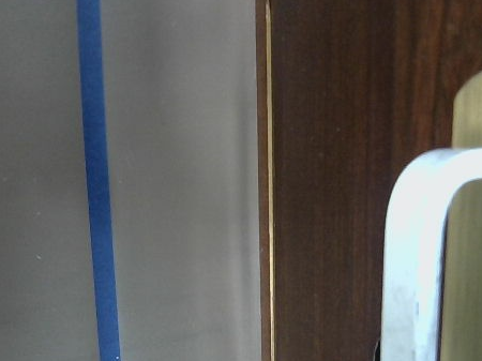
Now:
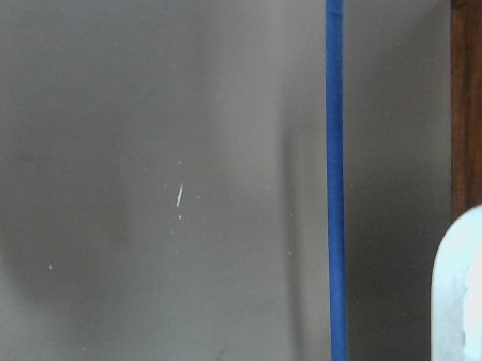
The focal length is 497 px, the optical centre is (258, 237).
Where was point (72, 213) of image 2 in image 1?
out of view
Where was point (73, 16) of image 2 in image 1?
out of view
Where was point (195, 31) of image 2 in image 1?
out of view
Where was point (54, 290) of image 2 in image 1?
out of view
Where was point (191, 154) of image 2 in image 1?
out of view
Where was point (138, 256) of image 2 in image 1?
out of view
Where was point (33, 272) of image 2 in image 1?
out of view
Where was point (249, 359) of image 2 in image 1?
out of view
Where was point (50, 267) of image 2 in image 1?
out of view
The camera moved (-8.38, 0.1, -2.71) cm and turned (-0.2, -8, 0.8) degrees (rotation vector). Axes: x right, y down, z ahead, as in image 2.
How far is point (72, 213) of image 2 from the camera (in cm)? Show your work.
In image 1: out of view, so can't triangulate
Depth by eye ~ 22.3 cm
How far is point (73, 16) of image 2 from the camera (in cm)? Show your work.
In image 1: out of view, so can't triangulate
Depth by eye ~ 21.0 cm
